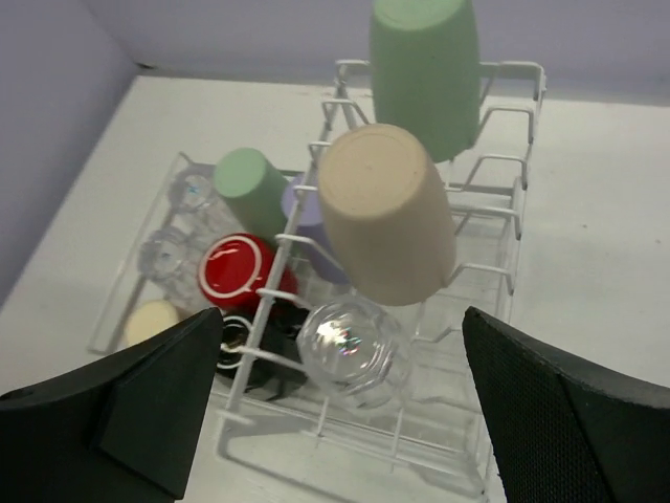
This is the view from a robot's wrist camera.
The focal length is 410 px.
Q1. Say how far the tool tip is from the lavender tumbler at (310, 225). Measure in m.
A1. Something like 0.230 metres.

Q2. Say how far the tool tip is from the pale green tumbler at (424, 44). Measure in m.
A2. Something like 0.156 metres.

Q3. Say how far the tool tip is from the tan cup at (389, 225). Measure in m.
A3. Something like 0.053 metres.

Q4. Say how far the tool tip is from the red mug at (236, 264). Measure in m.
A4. Something like 0.297 metres.

